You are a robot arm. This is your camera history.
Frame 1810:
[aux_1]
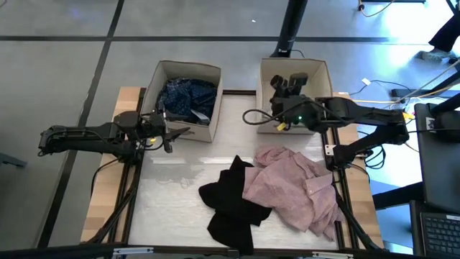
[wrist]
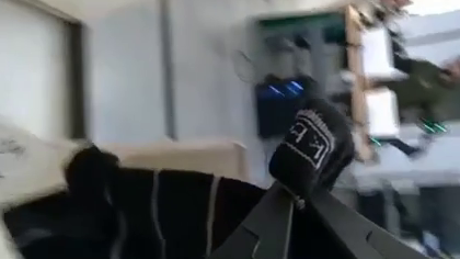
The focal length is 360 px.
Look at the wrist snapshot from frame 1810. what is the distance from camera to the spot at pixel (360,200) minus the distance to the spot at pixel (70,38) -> 3.15 m
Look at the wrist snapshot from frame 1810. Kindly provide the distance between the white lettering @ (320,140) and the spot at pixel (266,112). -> 3.02 m
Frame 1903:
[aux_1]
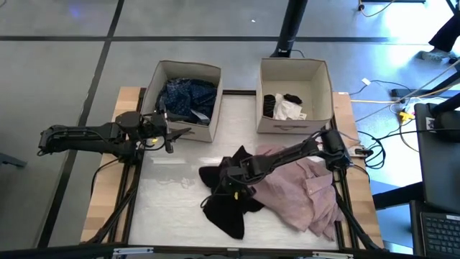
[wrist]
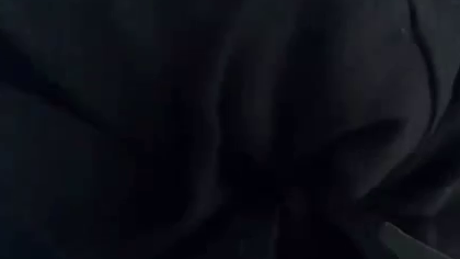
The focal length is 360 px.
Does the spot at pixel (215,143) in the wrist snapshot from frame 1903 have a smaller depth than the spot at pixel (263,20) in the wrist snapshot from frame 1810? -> Yes
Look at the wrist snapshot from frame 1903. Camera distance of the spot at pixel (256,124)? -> 0.10 m
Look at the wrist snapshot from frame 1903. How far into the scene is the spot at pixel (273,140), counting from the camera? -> 0.10 m
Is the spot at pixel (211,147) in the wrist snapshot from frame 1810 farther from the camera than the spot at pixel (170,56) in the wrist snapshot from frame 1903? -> Yes
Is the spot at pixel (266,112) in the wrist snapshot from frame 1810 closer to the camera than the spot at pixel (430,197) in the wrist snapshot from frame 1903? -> No
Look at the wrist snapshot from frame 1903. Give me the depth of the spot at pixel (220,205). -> 0.11 m
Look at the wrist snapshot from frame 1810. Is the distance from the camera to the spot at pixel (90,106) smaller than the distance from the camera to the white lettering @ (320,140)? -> No
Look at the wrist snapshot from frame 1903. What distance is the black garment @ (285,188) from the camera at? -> 0.10 m
